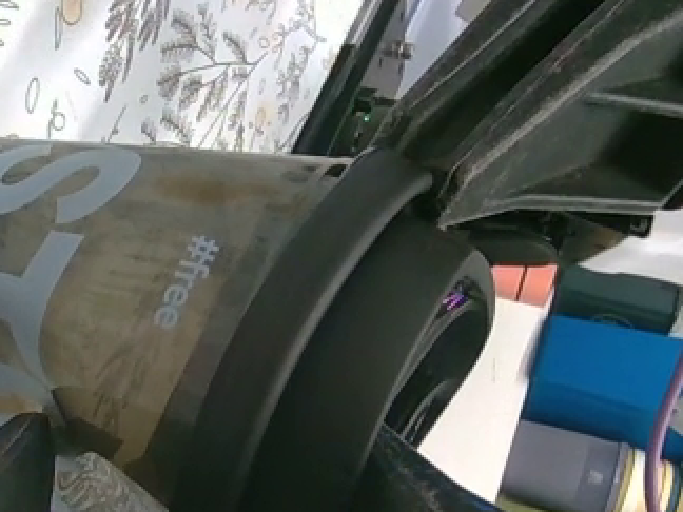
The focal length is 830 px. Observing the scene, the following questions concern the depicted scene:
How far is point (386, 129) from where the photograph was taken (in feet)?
0.48

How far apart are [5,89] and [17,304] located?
0.258 feet

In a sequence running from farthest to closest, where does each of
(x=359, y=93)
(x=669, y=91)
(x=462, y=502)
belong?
(x=359, y=93) > (x=669, y=91) > (x=462, y=502)

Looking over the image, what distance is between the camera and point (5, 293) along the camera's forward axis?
12.8 cm

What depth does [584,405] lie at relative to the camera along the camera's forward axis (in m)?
2.54

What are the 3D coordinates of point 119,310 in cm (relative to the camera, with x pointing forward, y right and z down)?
(12.0, -3.3, 0.8)

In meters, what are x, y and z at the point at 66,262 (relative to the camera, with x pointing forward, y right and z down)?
(0.126, -0.043, 0.001)

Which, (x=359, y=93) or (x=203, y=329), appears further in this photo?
(x=359, y=93)

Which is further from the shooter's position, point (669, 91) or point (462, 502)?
point (669, 91)

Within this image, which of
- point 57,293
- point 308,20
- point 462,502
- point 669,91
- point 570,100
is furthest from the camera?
point 308,20

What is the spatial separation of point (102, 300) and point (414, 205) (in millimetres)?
53

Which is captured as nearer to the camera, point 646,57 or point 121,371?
point 121,371

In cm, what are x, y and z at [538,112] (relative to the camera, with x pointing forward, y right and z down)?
(14.3, 3.1, -2.3)

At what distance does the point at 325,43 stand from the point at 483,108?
27.3 cm

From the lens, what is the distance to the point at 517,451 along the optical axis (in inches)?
98.86

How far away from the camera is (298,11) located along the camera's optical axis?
363 millimetres

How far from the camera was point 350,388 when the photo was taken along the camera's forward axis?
0.11 metres

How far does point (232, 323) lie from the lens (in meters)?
0.12

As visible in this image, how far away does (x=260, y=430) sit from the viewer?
0.350 feet

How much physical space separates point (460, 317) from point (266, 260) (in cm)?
4.3

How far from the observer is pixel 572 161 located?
6.68 inches

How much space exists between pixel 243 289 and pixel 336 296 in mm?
13

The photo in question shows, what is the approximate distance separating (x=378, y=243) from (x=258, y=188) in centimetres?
2.1
